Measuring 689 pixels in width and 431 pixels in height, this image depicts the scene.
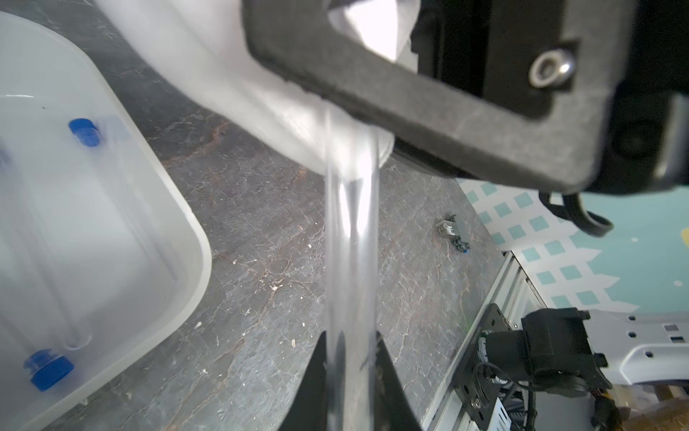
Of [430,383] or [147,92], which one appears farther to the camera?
[430,383]

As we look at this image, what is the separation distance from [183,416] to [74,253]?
142mm

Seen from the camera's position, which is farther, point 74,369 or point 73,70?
point 73,70

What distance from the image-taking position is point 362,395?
0.069 metres

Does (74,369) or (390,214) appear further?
(390,214)

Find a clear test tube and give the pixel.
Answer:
[352,242]

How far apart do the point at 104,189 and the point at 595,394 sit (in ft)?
2.924

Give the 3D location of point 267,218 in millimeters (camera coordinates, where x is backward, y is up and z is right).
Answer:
(-281, -10, -94)

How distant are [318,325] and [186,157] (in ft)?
0.731

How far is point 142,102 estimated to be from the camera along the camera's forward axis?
0.257m

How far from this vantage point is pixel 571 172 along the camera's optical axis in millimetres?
49

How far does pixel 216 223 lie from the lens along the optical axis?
9.75 inches

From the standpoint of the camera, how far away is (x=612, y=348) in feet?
0.884

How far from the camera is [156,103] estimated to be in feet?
0.866

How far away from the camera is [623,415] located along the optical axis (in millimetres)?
473

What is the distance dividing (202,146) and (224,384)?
0.741 feet

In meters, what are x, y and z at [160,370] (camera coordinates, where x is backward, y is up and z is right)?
(-0.182, -0.114, -0.142)

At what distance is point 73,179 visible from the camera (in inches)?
7.81
